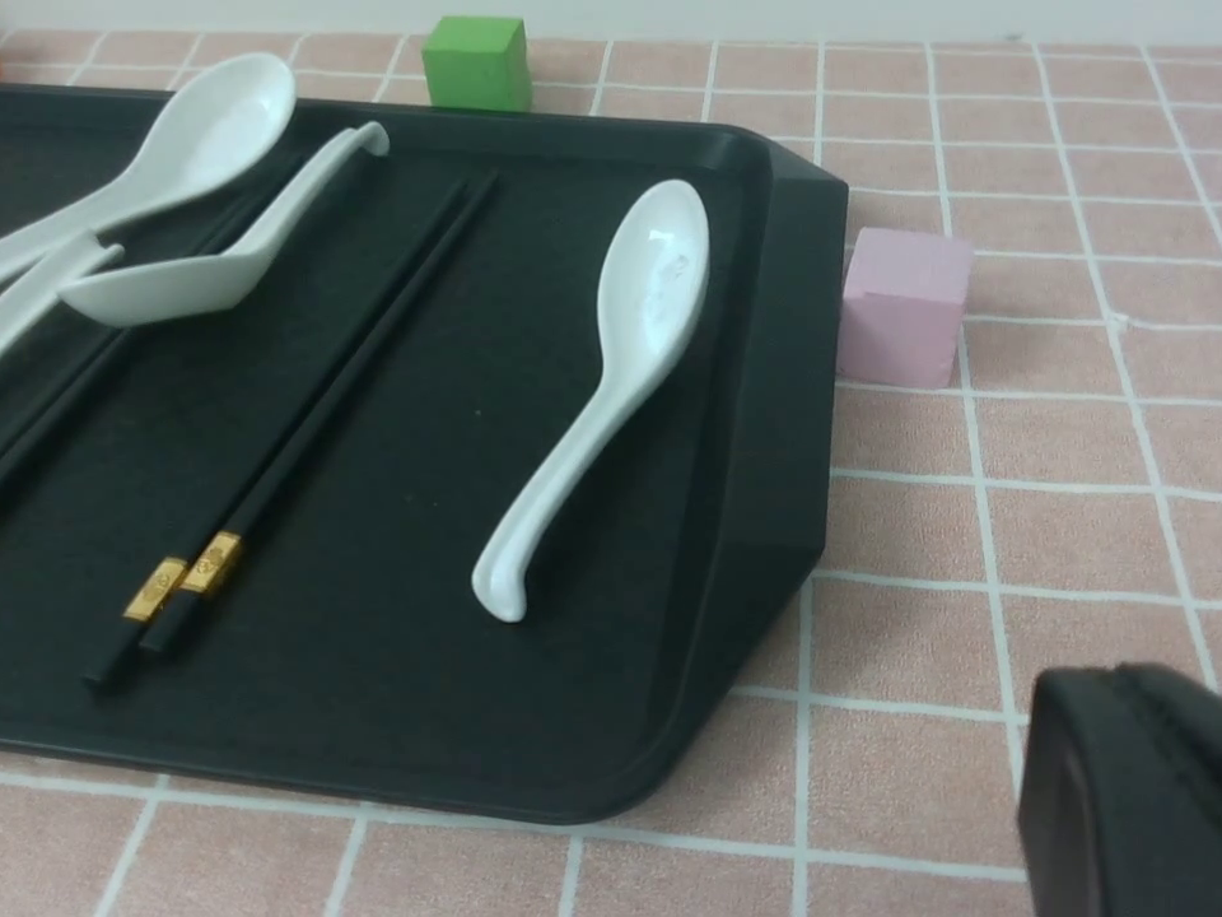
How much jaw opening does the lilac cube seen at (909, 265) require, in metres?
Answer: 0.037 metres
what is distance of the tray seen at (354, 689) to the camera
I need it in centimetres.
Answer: 29.2 centimetres
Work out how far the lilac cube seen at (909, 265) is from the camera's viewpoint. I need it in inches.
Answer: 14.5 inches
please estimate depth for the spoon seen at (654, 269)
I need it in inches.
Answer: 15.1 inches
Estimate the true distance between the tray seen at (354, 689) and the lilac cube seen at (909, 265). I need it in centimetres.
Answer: 21.4 centimetres
